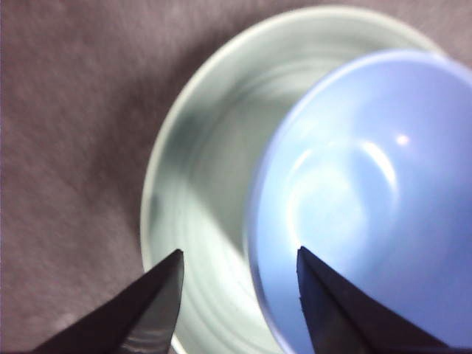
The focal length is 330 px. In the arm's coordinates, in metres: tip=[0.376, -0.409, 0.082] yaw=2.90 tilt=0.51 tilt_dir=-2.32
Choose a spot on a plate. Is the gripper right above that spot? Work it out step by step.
Plate: pixel (214, 169)
Going straight down, the gripper lands at: (220, 244)
Error right in the picture ~ -0.003 m
Error up in the picture ~ 0.037 m
Picture right, in the arm's axes = (cos(yaw), sin(yaw)) = (cos(2.90), sin(2.90)) = (-0.971, 0.239)
Picture up, in the arm's axes = (-sin(yaw), cos(yaw)) = (-0.239, -0.971)
Move = error right * picture right + error up * picture up = -0.003 * (-0.971, 0.239) + 0.037 * (-0.239, -0.971) = (-0.006, -0.037) m
New position = tip + move = (0.376, -0.409) + (-0.006, -0.037) = (0.370, -0.446) m
Length of the move = sqrt((-0.006)**2 + (-0.037)**2) = 0.037 m
Lined up (within 0.02 m)? 0.037 >= 0.02, so no
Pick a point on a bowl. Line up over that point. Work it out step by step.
Bowl: pixel (369, 200)
Going straight down, the gripper lands at: (220, 244)
Error right in the picture ~ 0.082 m
Error up in the picture ~ 0.021 m
Picture right, in the arm's axes = (cos(yaw), sin(yaw)) = (cos(2.90), sin(2.90)) = (-0.971, 0.239)
Picture up, in the arm's axes = (-sin(yaw), cos(yaw)) = (-0.239, -0.971)
Move = error right * picture right + error up * picture up = 0.082 * (-0.971, 0.239) + 0.021 * (-0.239, -0.971) = (-0.085, -0.001) m
New position = tip + move = (0.376, -0.409) + (-0.085, -0.001) = (0.291, -0.410) m
Length of the move = sqrt((-0.085)**2 + (-0.001)**2) = 0.085 m
Lined up before the move (within 0.02 m)? 0.085 >= 0.02, so no
